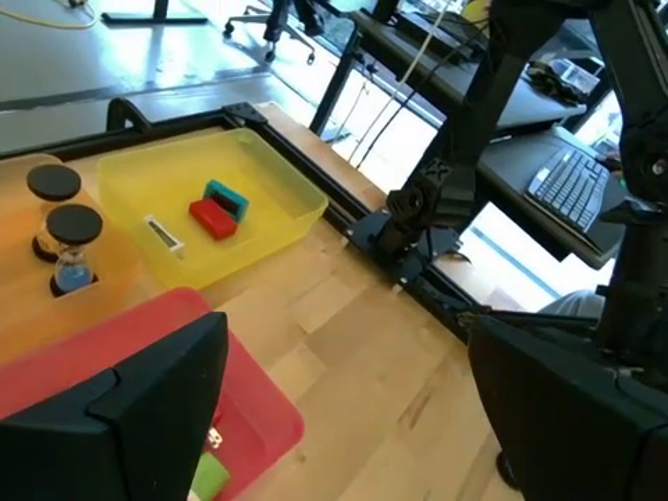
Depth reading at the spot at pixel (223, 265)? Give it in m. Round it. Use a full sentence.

Seen from the camera, the spot at pixel (223, 265) lies at a depth of 0.53 metres.

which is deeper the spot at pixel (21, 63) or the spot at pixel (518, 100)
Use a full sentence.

Measured from the camera, the farther of the spot at pixel (21, 63) and the spot at pixel (518, 100) is the spot at pixel (21, 63).

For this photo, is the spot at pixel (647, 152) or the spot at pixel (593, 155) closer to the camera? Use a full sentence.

Checking the spot at pixel (647, 152) against the spot at pixel (593, 155), the one with less depth is the spot at pixel (647, 152).

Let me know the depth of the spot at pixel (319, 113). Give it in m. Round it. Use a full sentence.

The scene depth at the spot at pixel (319, 113) is 2.46 metres.

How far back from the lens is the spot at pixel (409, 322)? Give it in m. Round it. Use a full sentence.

The estimated depth of the spot at pixel (409, 322) from the camera is 0.64 metres.

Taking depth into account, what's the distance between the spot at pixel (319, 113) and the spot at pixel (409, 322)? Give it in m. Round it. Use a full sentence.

distance from the spot at pixel (319, 113) to the spot at pixel (409, 322) is roughly 2.01 metres

